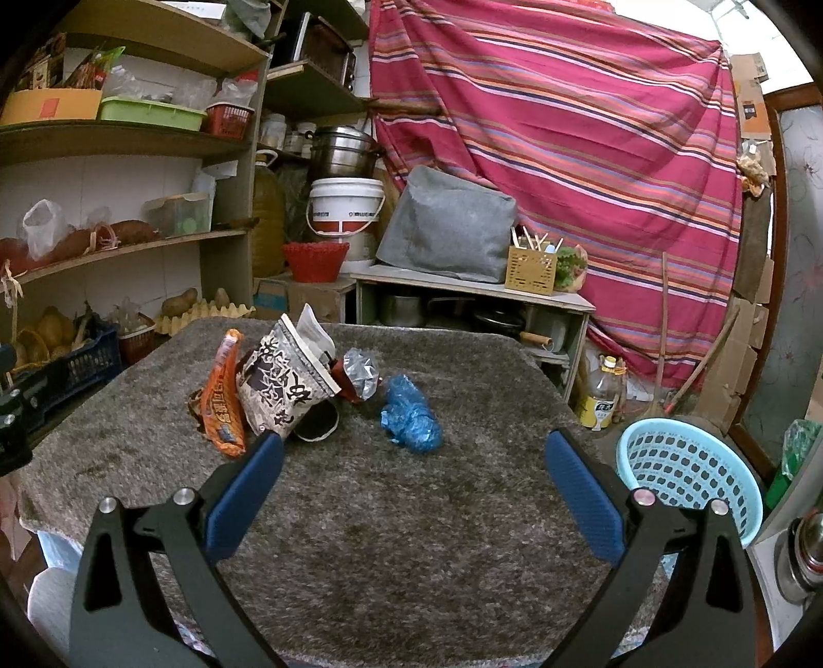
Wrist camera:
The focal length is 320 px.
Dragging the mouse pointer from the oil bottle at (598,396) to the orange wrapper in this image, which way would it move, left or right?
Options: right | left
left
If the robot grabbed the oil bottle at (598,396) when it meant to grab the orange wrapper, did it err to the left or right?
Options: right | left
right
If the oil bottle at (598,396) were moved to exactly where the orange wrapper is, would it look smaller in the photo?
Options: yes | no
no
